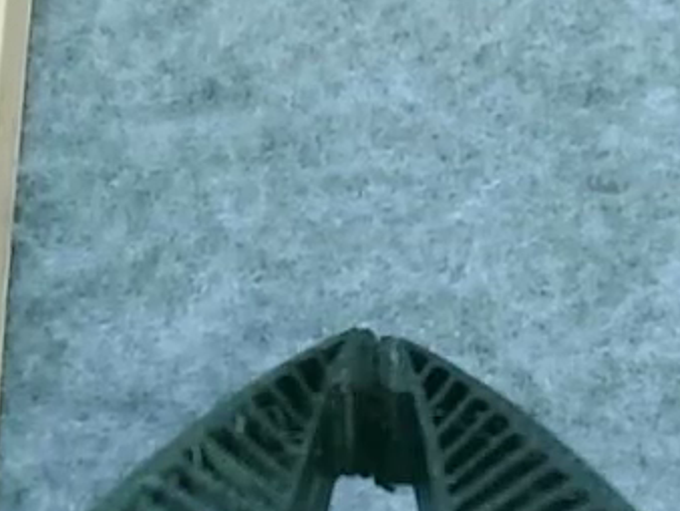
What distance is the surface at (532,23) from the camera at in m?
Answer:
about 0.165 m
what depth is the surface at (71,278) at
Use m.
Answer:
about 0.174 m
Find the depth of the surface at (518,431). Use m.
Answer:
about 0.104 m
